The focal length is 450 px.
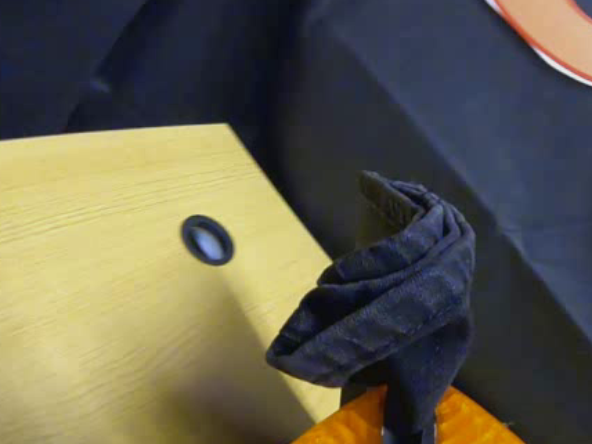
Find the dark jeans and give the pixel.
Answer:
[385,304]

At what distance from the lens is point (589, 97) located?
0.32 meters

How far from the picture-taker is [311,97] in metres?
0.46

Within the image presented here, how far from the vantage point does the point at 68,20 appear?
493 millimetres

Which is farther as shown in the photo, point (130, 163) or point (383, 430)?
point (130, 163)

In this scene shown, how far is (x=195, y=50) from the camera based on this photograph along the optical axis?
536 millimetres

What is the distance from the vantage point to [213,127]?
0.52m

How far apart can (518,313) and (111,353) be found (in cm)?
37.1

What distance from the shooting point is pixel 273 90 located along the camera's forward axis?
493mm

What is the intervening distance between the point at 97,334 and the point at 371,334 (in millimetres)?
234

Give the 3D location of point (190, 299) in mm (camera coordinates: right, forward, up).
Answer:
(-88, 348, -70)

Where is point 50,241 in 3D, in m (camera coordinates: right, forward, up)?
(-0.186, 0.294, -0.017)

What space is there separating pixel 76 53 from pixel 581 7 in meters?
0.64

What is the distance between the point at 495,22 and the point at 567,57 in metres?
0.08

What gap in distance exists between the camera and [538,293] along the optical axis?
14.93 inches

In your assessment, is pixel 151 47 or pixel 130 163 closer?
pixel 130 163

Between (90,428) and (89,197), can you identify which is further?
(89,197)

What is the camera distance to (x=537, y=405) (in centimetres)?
40.9
